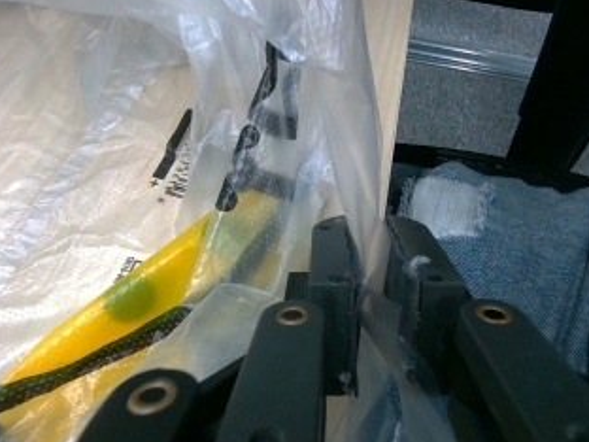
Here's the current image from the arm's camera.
Input: Report the depth value at pixel (106,201). Report lengths in m. Answer in JSON.
Output: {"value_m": 0.136}
Input: Tell me: pixel (238,284) or pixel (63,297), which is nearer the camera? Answer in JSON.
Output: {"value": "pixel (238,284)"}
Input: checking depth order, pixel (465,388) or pixel (489,237) nearer the camera? Answer in JSON.
Output: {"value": "pixel (465,388)"}
Input: Let me know the depth of pixel (59,235). Report lengths in m. Answer in JSON.
Output: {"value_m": 0.130}
Input: Would you say pixel (133,259) sits under 0.051 m away from the camera? Answer in JSON.
Output: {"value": false}
Input: how far apart pixel (63,297) and pixel (238,284)
Report lengths in m. Answer in JSON.
Output: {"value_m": 0.059}
